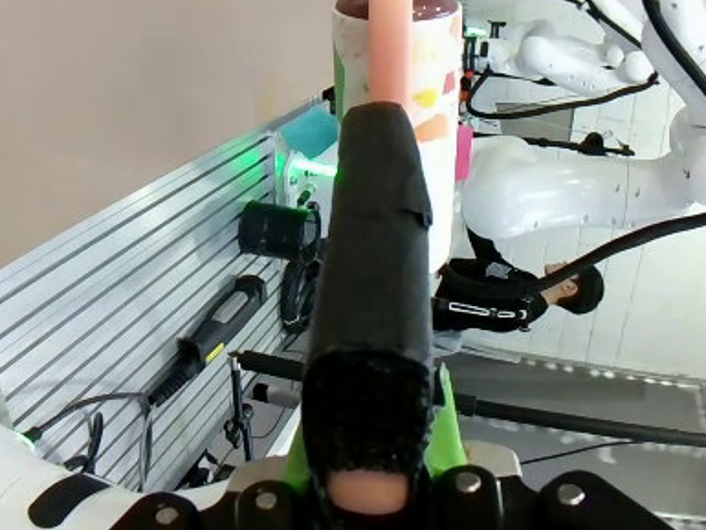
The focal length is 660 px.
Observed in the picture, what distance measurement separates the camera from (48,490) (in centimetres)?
36.3

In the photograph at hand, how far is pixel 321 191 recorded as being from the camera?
3.552 ft

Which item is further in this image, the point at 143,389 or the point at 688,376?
the point at 688,376

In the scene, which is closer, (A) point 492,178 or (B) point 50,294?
(B) point 50,294

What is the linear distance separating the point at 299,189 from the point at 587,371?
158.44 inches

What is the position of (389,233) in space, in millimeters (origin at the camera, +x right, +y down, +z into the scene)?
(6, -5, 111)

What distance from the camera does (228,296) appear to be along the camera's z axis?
0.93 meters

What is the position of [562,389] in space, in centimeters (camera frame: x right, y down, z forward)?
(149.2, 89.2, 451.2)

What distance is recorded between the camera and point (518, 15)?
3352mm

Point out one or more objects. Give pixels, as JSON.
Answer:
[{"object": "patterned paper cup", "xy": [398, 55]}]

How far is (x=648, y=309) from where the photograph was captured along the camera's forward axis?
4.20m

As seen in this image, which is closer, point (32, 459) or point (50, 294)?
point (32, 459)

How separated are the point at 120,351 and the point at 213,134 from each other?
296 mm

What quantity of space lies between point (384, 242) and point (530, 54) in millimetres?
2101

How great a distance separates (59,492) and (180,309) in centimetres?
45.8

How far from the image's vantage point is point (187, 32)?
46.7 centimetres

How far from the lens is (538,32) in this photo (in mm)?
2051

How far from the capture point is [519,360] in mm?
4728
